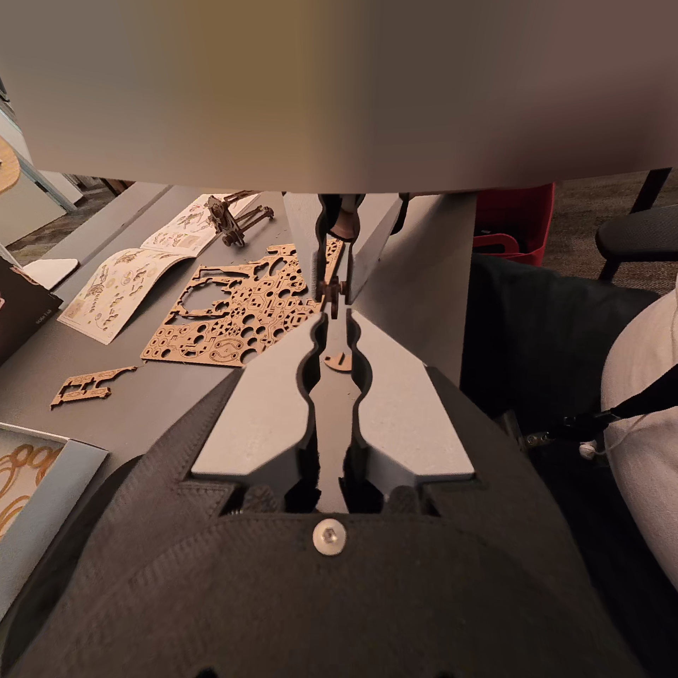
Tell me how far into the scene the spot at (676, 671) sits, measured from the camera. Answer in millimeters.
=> Somewhere near 171 millimeters.
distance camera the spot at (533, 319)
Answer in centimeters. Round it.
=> It's roughly 33 centimeters from the lens.
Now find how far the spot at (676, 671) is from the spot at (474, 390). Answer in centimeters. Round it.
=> Best guess: 22 centimeters.
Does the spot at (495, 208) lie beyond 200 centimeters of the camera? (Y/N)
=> N
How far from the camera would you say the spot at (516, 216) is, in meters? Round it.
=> It's roughly 1.04 meters from the lens.
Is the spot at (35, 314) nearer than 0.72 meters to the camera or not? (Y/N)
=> Y
